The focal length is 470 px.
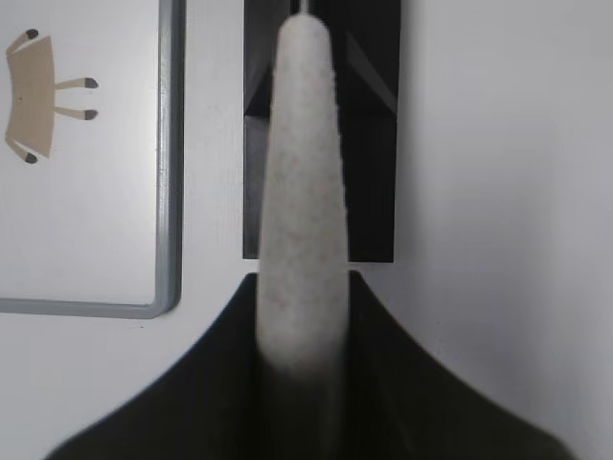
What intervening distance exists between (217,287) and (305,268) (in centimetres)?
17.8

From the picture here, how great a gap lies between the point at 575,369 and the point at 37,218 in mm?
288

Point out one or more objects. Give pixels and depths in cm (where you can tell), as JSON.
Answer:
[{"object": "knife", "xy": [302, 172]}, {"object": "black stand", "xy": [374, 145], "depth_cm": 23.6}]

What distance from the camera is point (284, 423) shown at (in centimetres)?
8.0

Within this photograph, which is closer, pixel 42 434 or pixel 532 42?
pixel 532 42

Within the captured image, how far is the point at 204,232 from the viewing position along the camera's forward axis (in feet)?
0.813

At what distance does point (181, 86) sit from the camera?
0.242m

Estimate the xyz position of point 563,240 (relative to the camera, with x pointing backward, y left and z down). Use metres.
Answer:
(-0.239, -0.129, 0.014)

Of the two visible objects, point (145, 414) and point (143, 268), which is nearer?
point (145, 414)

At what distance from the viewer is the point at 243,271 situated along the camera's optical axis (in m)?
0.249

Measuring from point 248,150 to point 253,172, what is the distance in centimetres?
1.1

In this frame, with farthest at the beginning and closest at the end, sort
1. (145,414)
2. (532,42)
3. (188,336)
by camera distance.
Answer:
(188,336) → (532,42) → (145,414)

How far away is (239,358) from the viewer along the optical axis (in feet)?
0.264

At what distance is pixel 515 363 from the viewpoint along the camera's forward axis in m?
0.246

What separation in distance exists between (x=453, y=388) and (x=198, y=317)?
20.0 centimetres

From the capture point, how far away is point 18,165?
0.243 metres

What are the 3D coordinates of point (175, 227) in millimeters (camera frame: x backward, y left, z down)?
(-245, 69, 8)

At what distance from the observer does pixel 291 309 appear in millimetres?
80
